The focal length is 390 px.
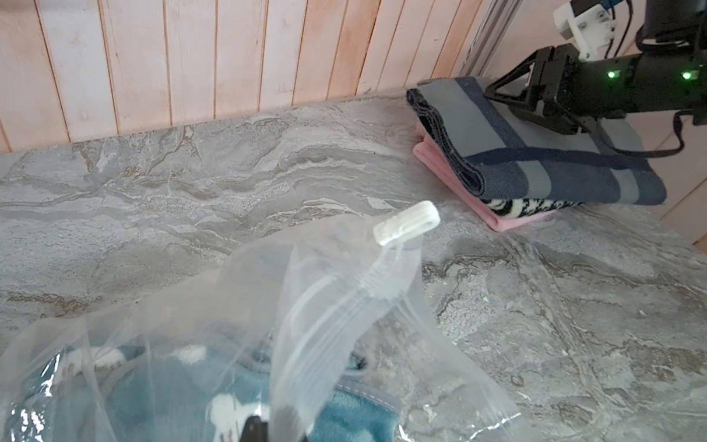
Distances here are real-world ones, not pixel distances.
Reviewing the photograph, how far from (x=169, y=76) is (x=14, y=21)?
17.8cm

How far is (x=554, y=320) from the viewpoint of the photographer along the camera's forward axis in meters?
0.485

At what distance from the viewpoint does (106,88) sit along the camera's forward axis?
444mm

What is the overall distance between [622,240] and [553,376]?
0.887ft

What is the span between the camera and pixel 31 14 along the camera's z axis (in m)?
0.351

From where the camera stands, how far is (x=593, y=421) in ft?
1.371

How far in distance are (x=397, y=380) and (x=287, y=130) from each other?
1.144ft

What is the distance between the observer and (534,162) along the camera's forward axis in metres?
0.514

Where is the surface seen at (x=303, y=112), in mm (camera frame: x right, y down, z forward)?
(-82, -160, 606)

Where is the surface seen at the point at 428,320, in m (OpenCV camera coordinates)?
(0.071, 0.095, 0.431)

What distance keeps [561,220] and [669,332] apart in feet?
0.518

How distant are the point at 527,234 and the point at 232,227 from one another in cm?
38.2

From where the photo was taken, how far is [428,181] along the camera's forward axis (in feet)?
1.906

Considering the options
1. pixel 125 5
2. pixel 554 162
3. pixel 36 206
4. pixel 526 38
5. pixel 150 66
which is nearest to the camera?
pixel 36 206

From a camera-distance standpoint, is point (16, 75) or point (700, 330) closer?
point (16, 75)

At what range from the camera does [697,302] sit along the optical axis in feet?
1.885

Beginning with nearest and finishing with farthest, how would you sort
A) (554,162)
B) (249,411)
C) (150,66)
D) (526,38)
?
(249,411) < (150,66) < (554,162) < (526,38)

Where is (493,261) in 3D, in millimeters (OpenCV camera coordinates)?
(160, 44, 516)

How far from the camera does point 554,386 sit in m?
0.429

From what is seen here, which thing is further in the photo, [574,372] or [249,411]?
[574,372]

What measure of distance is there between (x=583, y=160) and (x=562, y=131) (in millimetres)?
44

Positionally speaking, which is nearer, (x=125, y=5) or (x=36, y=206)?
(x=36, y=206)

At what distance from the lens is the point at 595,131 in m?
0.583
